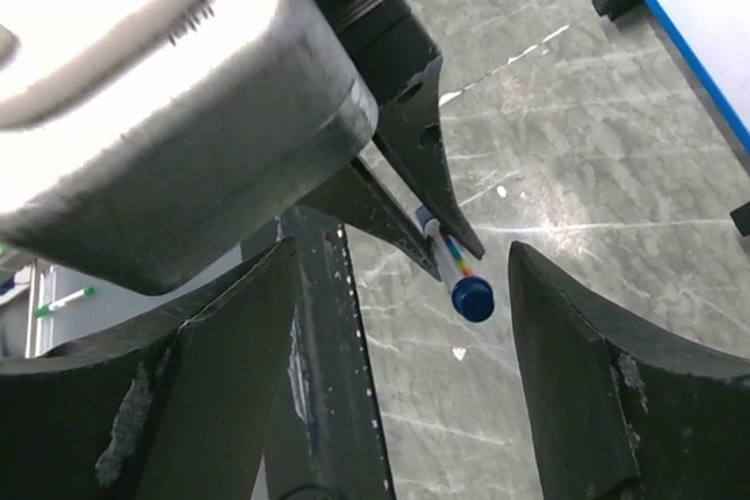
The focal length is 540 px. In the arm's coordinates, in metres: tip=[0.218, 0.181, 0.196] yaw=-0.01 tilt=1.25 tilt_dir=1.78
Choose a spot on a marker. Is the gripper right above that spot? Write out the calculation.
Marker: at (470, 294)
Where the gripper would land: (436, 265)
Offset right in the image ≈ 0.025 m
Offset up in the image ≈ -0.013 m
Image right, in the arm's axes = (cos(yaw), sin(yaw)) = (cos(-0.01), sin(-0.01)) = (1.000, -0.010)
Image up, in the arm's axes = (-sin(yaw), cos(yaw)) = (0.010, 1.000)
Move = offset right * image right + offset up * image up = 0.025 * (1.000, -0.010) + (-0.013) * (0.010, 1.000) = (0.025, -0.013) m
Goal = tip + move = (0.218, 0.181) + (0.025, -0.013) = (0.243, 0.168) m
Distance to move = sqrt(0.025^2 + (-0.013)^2) = 0.028 m
Lined up (within 0.02 m)? 0.028 >= 0.02, so no
